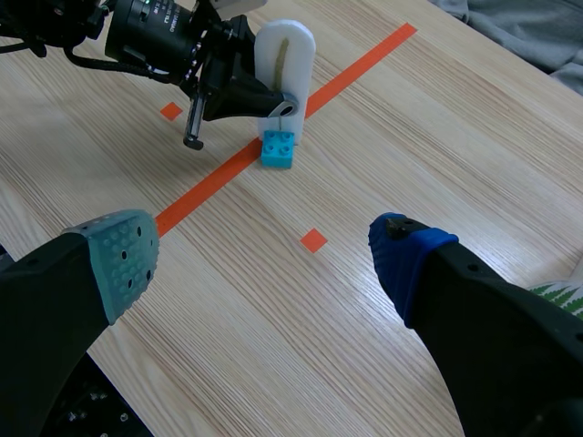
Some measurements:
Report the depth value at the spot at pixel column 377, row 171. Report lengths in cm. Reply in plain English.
From the lens, the spot at pixel column 377, row 171 is about 38.7 cm away.
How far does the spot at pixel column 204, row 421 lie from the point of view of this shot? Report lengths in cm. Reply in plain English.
Seen from the camera, the spot at pixel column 204, row 421 lies at a depth of 28.0 cm.
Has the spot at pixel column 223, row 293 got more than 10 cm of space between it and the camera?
Yes.
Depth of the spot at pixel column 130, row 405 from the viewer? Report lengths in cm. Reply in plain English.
Measured from the camera, the spot at pixel column 130, row 405 is 28.0 cm away.
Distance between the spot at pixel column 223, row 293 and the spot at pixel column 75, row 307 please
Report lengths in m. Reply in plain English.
The spot at pixel column 223, row 293 and the spot at pixel column 75, row 307 are 0.239 m apart.
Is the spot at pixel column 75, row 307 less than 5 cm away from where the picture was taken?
No.
